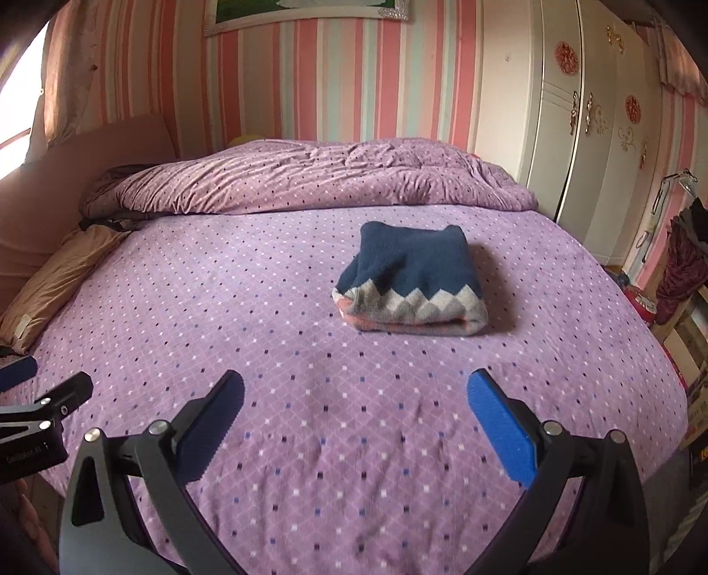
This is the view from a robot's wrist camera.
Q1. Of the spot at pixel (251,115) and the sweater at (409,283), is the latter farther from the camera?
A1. nope

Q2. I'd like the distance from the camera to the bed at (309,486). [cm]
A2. 26.1 centimetres

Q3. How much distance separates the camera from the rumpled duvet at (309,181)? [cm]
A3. 87.7 centimetres

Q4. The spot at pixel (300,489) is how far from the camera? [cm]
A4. 25.8 centimetres

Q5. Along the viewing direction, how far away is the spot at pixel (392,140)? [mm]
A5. 1402 millimetres

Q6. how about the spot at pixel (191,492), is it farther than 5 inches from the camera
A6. yep

